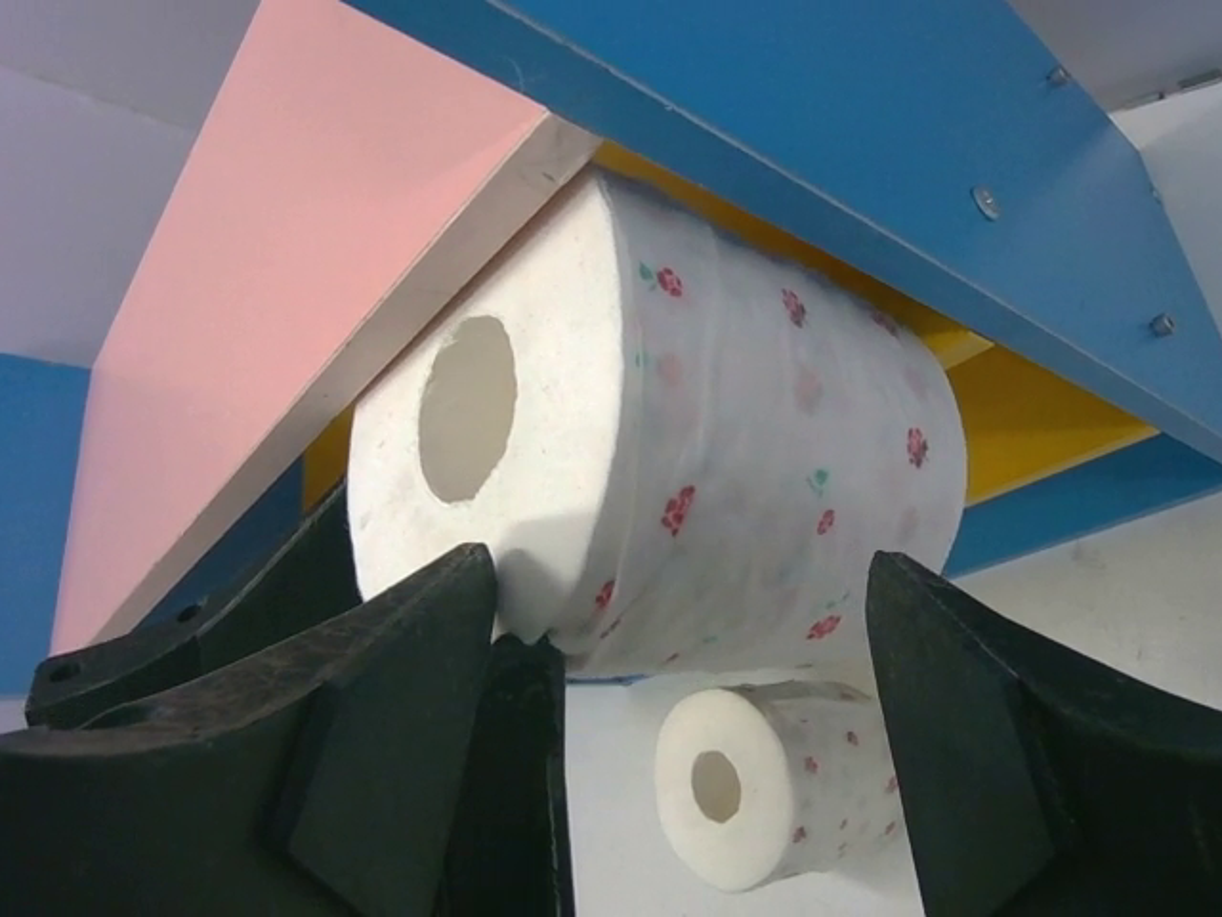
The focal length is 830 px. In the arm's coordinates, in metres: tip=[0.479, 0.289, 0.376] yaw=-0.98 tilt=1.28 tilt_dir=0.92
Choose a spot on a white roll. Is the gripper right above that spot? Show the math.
White roll: pixel (659, 419)
Where the gripper would land: (679, 558)
Offset right in the picture ~ 0.012 m (measured parallel to the ground, though from here the point appears left of the landing spot)
Offset up in the picture ~ 0.021 m
Picture right, in the arm's axes = (cos(yaw), sin(yaw)) = (cos(-0.98), sin(-0.98)) = (0.557, -0.830)
Picture up, in the arm's axes = (-sin(yaw), cos(yaw)) = (0.830, 0.557)
Move = offset right * picture right + offset up * picture up = 0.012 * (0.557, -0.830) + 0.021 * (0.830, 0.557) = (0.024, 0.002) m
Target = tip + move = (0.479, 0.289) + (0.024, 0.002) = (0.503, 0.291) m
Distance to move = sqrt(0.024**2 + 0.002**2) = 0.024 m
Lined up (within 0.02 m)? 0.024 >= 0.02, so no
